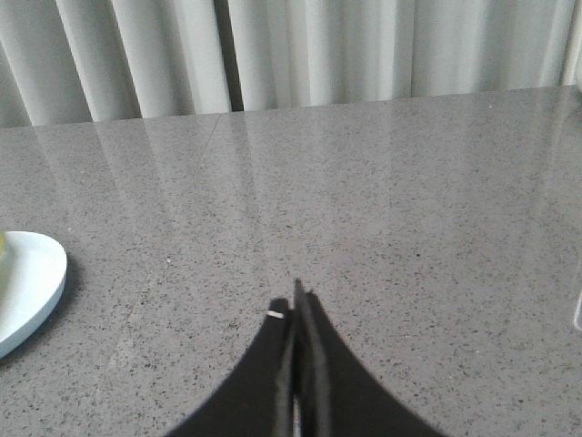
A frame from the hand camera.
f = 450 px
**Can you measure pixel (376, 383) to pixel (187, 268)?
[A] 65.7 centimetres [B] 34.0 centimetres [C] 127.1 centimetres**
B

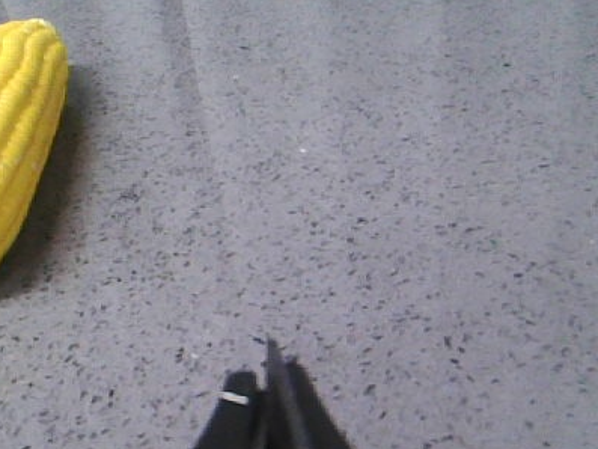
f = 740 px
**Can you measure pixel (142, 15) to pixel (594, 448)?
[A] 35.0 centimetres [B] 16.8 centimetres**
A

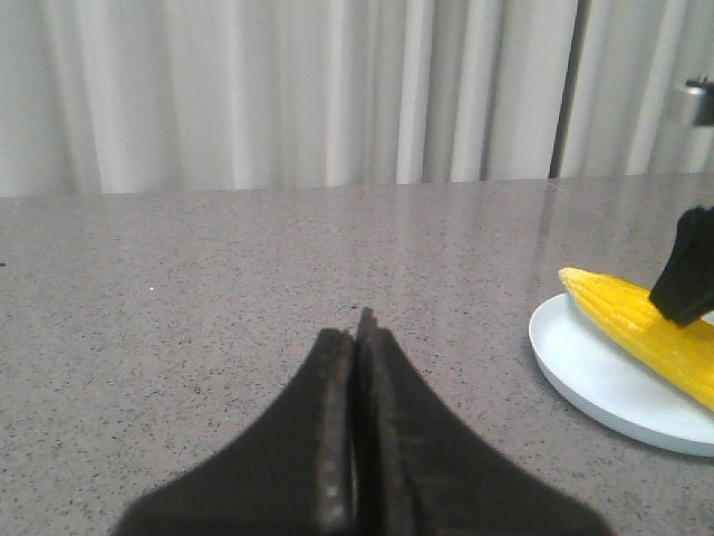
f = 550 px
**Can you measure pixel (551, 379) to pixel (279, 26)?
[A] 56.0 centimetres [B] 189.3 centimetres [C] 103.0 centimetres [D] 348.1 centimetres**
A

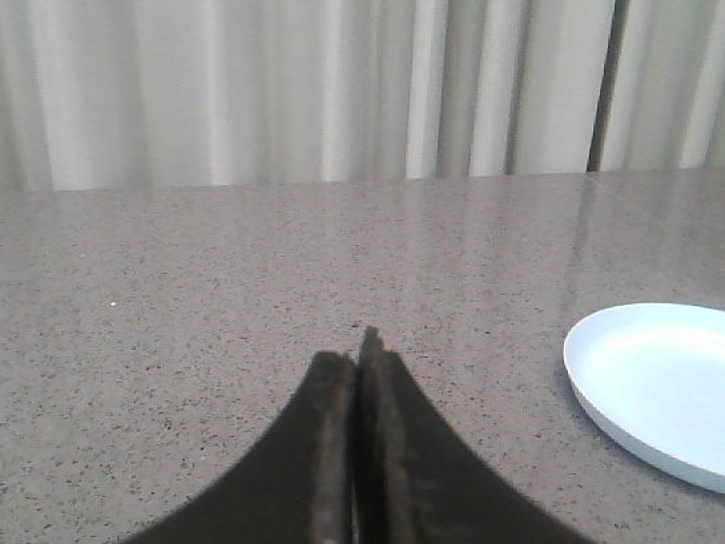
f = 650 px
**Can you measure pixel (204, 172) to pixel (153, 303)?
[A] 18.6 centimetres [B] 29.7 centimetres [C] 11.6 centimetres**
B

